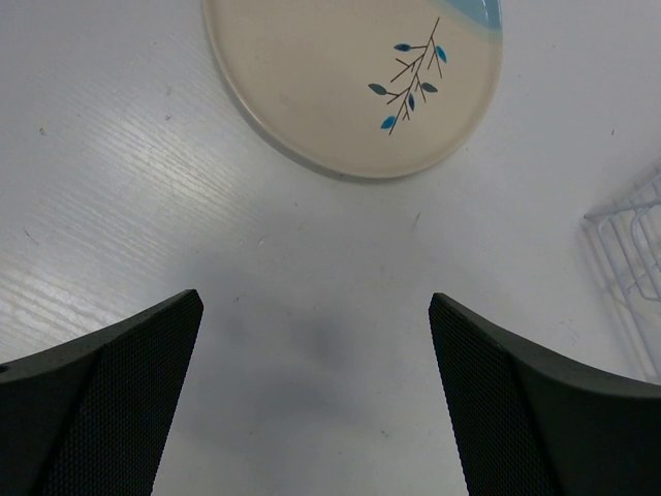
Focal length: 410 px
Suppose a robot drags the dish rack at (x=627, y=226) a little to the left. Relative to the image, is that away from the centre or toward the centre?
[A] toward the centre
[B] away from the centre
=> [A]
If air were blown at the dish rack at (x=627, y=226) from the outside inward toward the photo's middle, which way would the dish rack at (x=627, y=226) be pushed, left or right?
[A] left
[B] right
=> [A]
